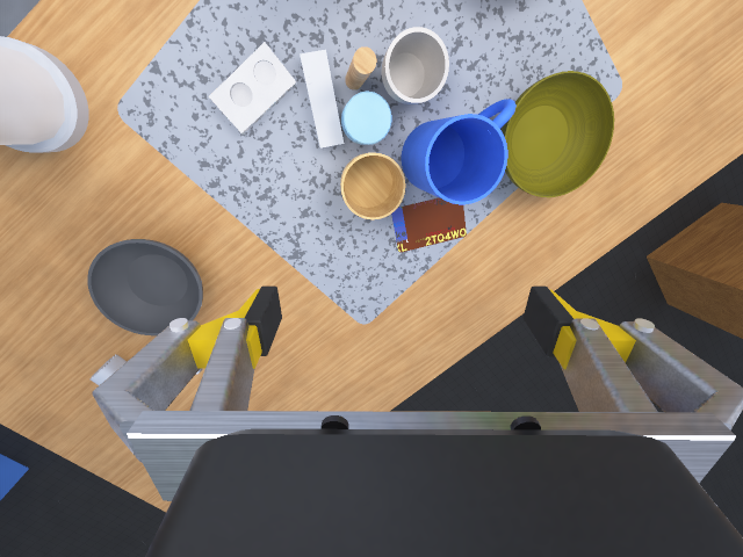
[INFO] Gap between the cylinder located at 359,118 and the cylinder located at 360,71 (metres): 0.006
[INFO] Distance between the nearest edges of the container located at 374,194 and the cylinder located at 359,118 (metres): 0.007
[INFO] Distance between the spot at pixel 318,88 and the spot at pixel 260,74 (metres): 0.055
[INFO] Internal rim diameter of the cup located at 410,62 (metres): 0.051
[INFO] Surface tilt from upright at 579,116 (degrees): 54
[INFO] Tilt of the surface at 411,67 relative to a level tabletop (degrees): 0
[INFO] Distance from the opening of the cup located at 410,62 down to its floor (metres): 0.045
